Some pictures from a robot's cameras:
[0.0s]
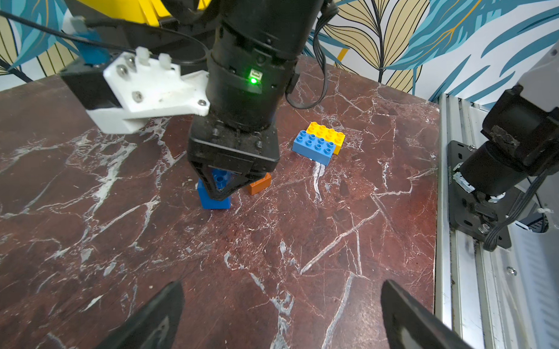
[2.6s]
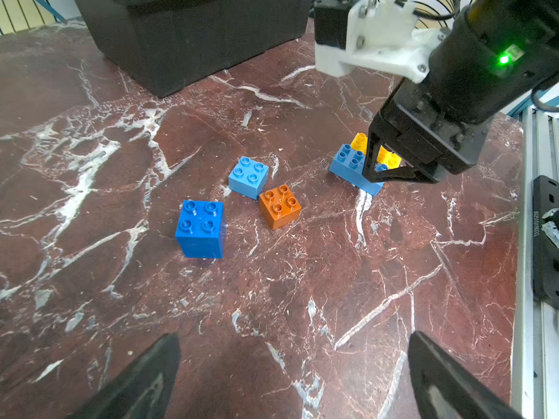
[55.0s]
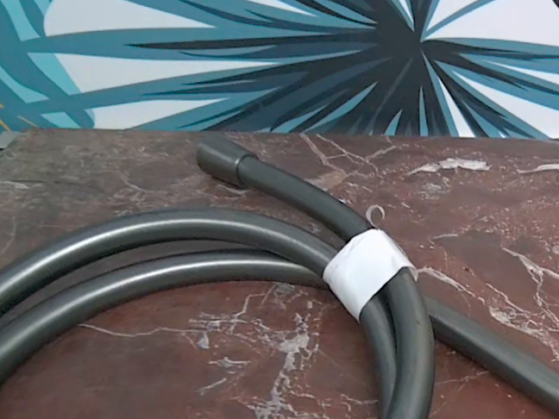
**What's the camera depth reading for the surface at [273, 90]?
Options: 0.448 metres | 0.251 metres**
0.448 metres

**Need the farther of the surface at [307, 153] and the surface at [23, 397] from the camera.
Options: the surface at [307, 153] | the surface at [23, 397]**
the surface at [307, 153]

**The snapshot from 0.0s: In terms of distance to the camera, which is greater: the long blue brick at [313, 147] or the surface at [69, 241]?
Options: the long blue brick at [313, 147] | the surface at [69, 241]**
the long blue brick at [313, 147]

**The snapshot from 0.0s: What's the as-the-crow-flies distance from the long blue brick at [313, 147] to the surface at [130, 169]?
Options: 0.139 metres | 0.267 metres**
0.267 metres

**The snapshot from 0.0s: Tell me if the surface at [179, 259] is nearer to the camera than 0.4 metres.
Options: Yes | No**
Yes

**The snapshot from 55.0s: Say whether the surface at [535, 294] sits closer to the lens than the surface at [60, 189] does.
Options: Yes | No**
Yes

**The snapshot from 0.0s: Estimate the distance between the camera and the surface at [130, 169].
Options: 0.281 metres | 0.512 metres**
0.281 metres

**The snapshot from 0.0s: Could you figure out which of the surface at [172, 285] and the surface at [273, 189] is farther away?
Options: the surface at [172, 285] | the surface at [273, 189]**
the surface at [273, 189]

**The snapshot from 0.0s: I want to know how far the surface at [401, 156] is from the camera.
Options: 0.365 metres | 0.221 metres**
0.365 metres

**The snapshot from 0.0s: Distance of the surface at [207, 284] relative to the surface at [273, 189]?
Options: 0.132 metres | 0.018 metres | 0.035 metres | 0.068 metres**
0.132 metres

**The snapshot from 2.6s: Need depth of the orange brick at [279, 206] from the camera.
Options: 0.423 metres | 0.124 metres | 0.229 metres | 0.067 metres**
0.229 metres

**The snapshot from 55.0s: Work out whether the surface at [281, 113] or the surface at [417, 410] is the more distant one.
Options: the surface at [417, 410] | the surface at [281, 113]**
the surface at [281, 113]

